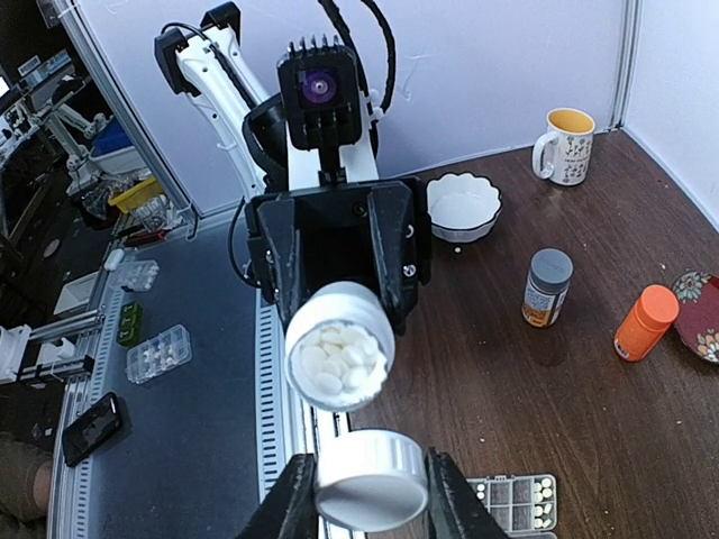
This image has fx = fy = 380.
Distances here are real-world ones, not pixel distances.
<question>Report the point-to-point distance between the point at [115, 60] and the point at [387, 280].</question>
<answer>0.679m</answer>
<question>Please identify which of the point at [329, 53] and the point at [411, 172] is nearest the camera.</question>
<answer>the point at [329, 53]</answer>
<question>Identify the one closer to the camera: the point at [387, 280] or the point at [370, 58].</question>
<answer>the point at [387, 280]</answer>
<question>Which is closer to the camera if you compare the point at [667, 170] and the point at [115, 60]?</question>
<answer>the point at [115, 60]</answer>
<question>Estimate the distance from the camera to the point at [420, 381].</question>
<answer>0.472m</answer>
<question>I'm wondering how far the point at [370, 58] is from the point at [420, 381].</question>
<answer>0.535m</answer>
